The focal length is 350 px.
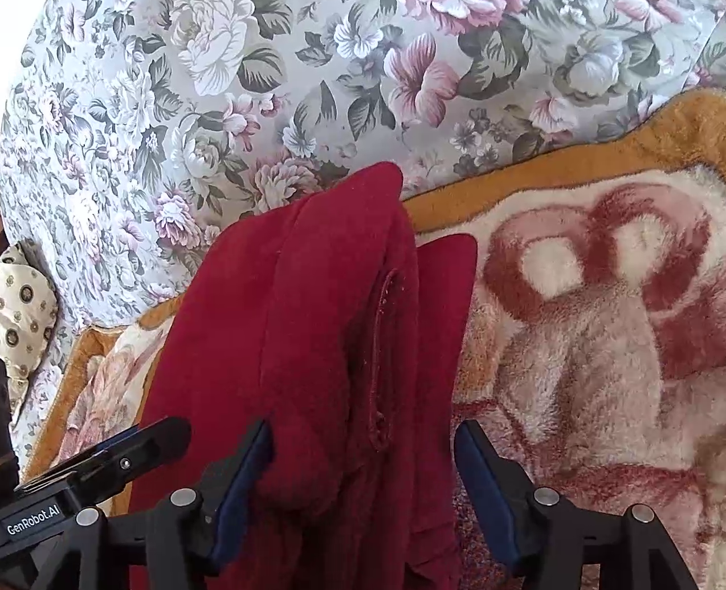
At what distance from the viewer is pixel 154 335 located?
0.425 m

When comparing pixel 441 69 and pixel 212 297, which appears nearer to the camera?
pixel 212 297

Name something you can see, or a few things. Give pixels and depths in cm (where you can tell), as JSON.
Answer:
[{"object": "garment", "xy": [310, 344], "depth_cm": 11.6}, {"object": "cream patterned cushion", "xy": [14, 309]}, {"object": "blanket", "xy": [641, 361], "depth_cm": 10.5}]

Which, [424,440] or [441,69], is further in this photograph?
[441,69]

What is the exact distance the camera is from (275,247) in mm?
193

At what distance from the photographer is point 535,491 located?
70 mm

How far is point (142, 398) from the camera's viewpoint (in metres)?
0.327

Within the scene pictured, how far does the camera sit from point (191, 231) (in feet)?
1.198

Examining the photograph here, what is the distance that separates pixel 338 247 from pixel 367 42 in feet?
0.643

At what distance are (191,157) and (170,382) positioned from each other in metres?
0.251

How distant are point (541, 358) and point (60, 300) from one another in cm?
86.3

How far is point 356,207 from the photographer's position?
0.475 ft

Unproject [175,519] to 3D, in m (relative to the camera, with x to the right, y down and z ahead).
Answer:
(-0.043, 0.049, 0.059)

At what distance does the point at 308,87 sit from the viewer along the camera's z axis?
25.0 cm

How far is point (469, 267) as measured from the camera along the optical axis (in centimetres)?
16.4

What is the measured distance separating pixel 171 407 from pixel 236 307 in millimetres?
66

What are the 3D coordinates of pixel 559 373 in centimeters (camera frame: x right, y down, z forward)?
(8.0, 3.0, 12.4)

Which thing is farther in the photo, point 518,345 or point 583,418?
point 518,345
